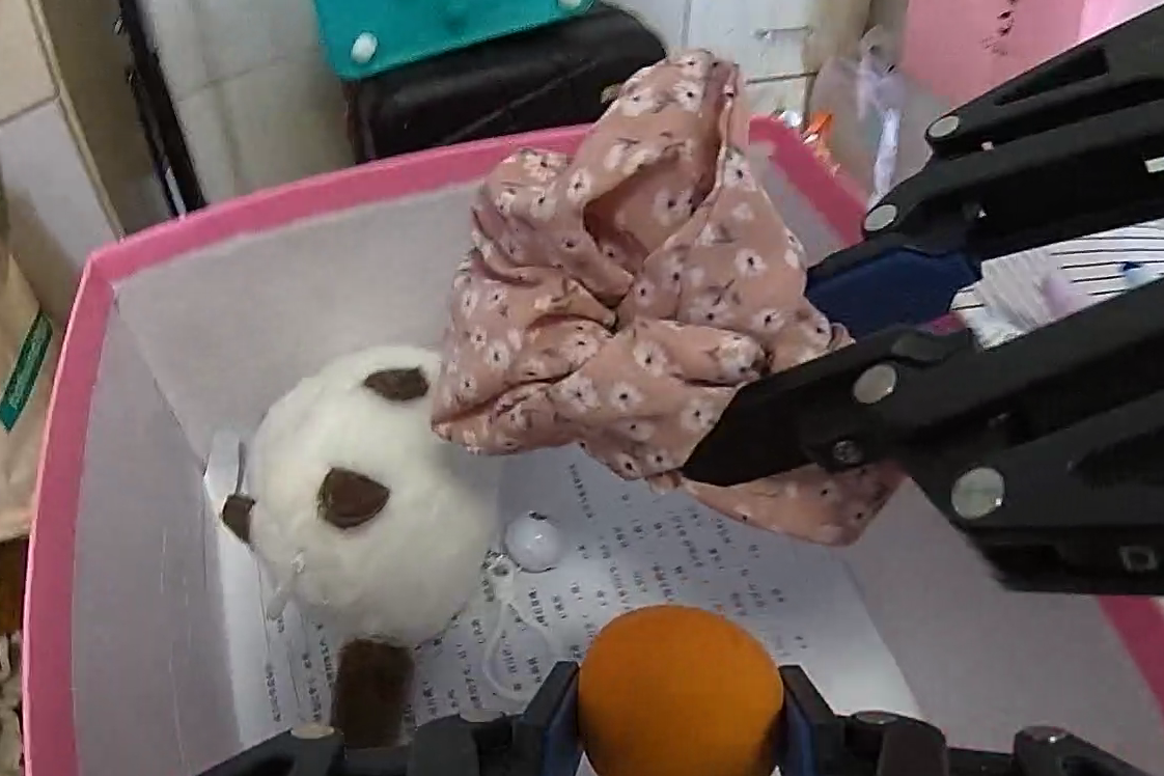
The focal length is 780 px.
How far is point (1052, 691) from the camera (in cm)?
15.8
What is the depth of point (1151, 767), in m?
0.128
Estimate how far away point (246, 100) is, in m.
0.745
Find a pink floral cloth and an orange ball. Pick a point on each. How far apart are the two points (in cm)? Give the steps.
Pink floral cloth: at (629, 281), depth ≈ 12.6 cm
Orange ball: at (675, 689), depth ≈ 12.6 cm
Gap in the image plane ≈ 6.8 cm
Depth gap = 12.6 − 12.6 = 0.0 cm
Distance = √(gap in the image plane² + depth gap²) = √(6.8² + 0.0²) = 6.8 cm
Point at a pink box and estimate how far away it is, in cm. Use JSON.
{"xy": [202, 314], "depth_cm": 18.6}
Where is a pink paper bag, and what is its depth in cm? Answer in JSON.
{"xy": [992, 5], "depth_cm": 76.7}
